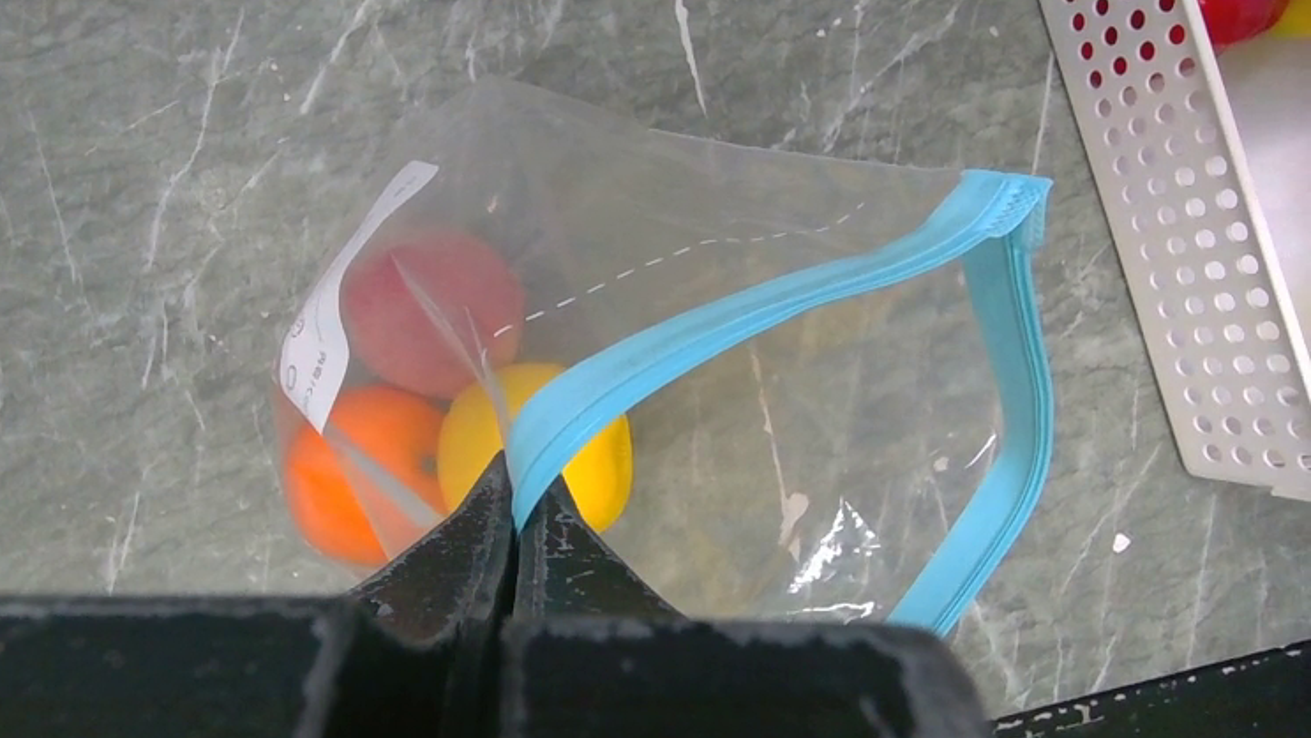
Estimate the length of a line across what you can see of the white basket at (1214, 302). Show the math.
Actual span ≈ 7.2 cm
Edge pixels: (1118, 249), (1261, 204)
Apparent span = √((1261 − 1118)² + (249 − 204)²) = 150 px
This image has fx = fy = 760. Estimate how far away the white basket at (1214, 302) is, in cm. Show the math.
Distance = focal length × actual span ÷ apparent span = 760 × 7.2 ÷ 150 = 36.5 cm
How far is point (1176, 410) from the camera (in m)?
0.39
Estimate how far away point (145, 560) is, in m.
0.35
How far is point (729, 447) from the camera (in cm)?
37.6
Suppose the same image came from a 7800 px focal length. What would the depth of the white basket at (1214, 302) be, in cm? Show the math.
Distance = focal length × actual span ÷ apparent span = 7800 × 7.2 ÷ 150 = 374.4 cm
